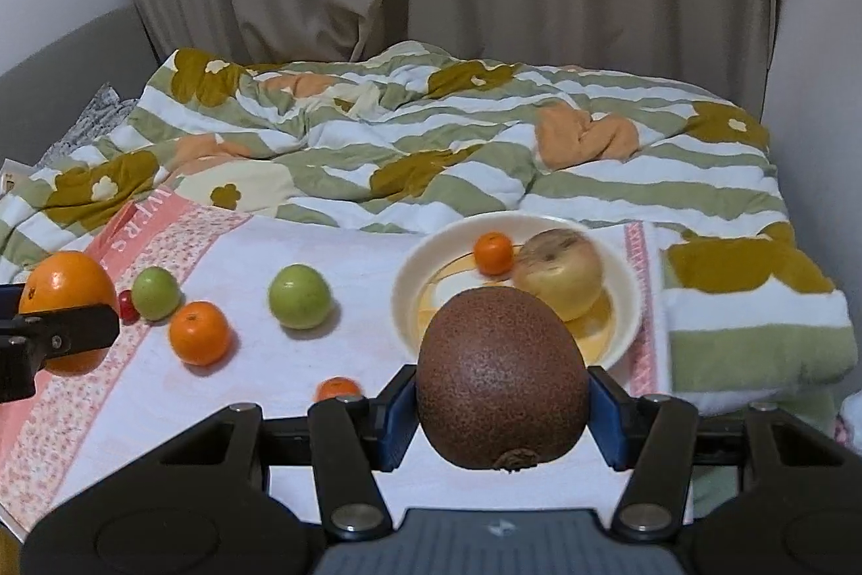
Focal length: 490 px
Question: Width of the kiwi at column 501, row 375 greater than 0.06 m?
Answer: no

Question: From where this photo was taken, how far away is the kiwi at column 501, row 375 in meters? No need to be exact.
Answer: around 0.12 m

